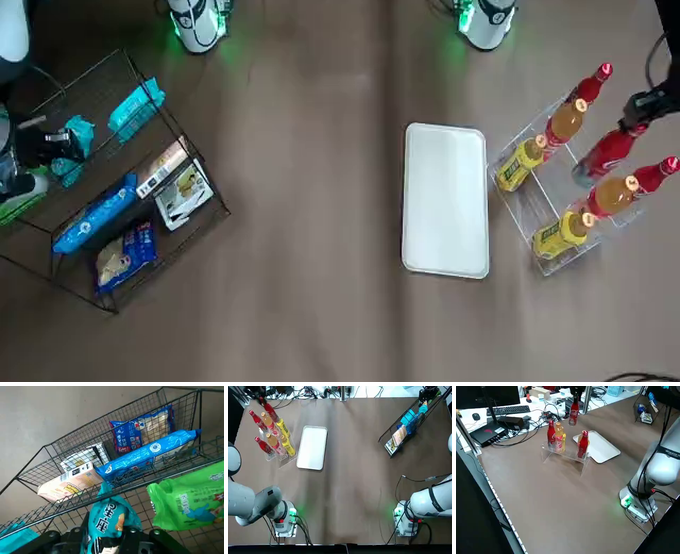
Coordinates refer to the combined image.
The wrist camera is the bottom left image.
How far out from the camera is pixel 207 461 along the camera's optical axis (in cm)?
9.2

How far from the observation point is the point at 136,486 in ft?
0.35

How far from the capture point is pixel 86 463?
0.31m

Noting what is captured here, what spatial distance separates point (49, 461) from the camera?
51.8 centimetres

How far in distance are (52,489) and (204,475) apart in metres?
0.30

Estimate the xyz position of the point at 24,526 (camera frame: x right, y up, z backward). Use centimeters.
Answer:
(-8.9, -5.7, -13.6)

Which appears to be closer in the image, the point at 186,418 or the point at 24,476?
the point at 186,418

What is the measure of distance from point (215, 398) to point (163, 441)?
0.30 meters

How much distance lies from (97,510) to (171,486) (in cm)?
6.7

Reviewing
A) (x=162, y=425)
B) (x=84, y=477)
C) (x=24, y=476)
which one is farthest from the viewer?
(x=24, y=476)

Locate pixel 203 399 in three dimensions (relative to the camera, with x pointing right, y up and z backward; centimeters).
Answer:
(28.3, 22.0, -41.7)

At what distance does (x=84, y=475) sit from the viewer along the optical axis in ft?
1.02

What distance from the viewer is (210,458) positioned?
0.09 m

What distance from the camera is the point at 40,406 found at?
1.489 ft

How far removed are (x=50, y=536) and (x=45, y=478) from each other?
50.0 centimetres

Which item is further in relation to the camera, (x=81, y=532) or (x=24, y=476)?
(x=24, y=476)

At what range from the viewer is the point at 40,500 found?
0.58m
